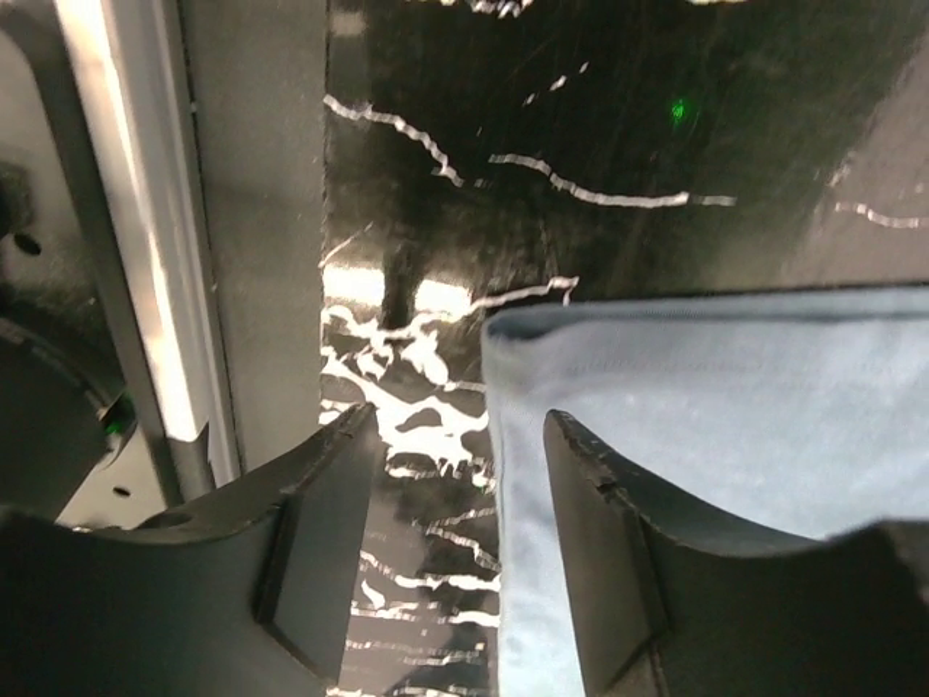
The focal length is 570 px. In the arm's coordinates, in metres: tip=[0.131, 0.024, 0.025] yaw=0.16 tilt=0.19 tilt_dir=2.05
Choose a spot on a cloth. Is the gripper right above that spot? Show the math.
Cloth: pixel (778, 405)
Going straight down, the gripper lands at: (464, 376)
Error right in the image ≈ 0.092 m
Error up in the image ≈ -0.004 m
Image right, in the arm's axes = (cos(yaw), sin(yaw)) = (cos(0.16), sin(0.16)) = (0.987, 0.159)
Image up, in the arm's axes = (-sin(yaw), cos(yaw)) = (-0.159, 0.987)
Move = error right × image right + error up × image up = 0.092 × (0.987, 0.159) + (-0.004) × (-0.159, 0.987) = (0.091, 0.011) m
New position = tip + move = (0.131, 0.024) + (0.091, 0.011) = (0.222, 0.035) m
Length of the move = √(0.091² + 0.011²) = 0.092 m
Lined up (within 0.02 m)? 0.092 ≥ 0.02, so no
